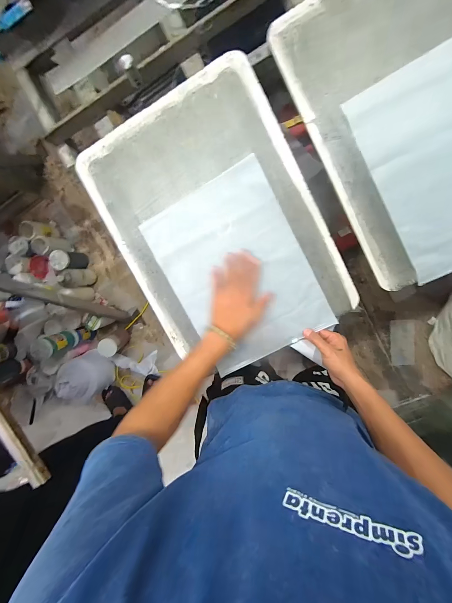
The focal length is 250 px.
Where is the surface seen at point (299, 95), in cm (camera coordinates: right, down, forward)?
(13.7, -38.0, 46.6)

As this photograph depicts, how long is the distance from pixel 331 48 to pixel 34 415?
187.1 centimetres

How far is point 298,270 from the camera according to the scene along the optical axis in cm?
52.6

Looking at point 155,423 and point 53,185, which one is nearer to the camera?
point 155,423

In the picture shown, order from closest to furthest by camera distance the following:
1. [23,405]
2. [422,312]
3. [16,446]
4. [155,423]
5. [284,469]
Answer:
[284,469] < [155,423] < [16,446] < [422,312] < [23,405]

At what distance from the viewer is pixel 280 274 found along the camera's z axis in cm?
53.8

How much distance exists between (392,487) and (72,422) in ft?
5.487

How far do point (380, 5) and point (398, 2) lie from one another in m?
0.028

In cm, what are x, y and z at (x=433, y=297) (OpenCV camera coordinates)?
(97.4, -1.7, 118.1)

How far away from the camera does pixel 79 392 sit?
1293 mm

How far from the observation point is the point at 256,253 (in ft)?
1.744

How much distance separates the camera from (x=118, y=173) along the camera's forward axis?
52.9 centimetres

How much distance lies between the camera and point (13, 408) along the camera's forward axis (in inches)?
53.69

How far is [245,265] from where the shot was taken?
51.6 centimetres

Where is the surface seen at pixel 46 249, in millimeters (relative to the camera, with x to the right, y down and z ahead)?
(-835, -243, 1170)

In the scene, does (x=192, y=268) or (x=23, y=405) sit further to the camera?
(x=23, y=405)

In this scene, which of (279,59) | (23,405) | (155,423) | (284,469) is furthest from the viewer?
(23,405)

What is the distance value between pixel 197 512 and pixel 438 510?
0.805 ft

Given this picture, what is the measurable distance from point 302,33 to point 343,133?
18.8 cm

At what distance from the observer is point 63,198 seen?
51.58 inches

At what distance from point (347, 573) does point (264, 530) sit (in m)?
0.062

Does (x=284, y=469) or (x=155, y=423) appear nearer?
(x=284, y=469)

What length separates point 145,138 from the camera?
51.2 centimetres
